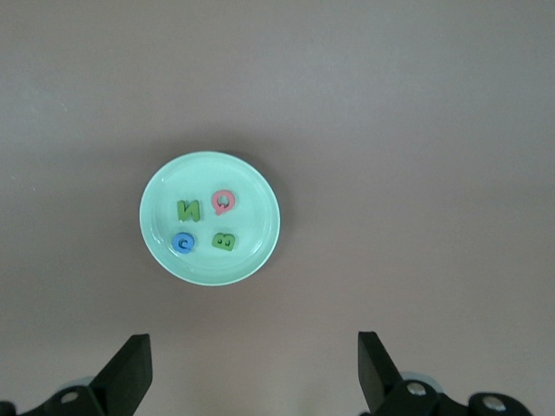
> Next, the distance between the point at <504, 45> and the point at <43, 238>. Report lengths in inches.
About 27.9 in.
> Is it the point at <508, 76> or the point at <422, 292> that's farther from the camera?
The point at <422, 292> is the farther one.
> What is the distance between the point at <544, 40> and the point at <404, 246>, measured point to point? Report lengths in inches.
It's about 13.1 in.
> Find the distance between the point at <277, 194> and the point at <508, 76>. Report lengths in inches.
About 14.0 in, straight-line.
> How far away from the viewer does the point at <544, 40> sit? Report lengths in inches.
I'd say 18.3 in.
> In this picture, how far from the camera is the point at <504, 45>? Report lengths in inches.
Approximately 18.3 in.
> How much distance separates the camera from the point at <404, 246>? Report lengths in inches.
It's 21.1 in away.
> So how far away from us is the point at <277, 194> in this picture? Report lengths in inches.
It's 20.2 in away.
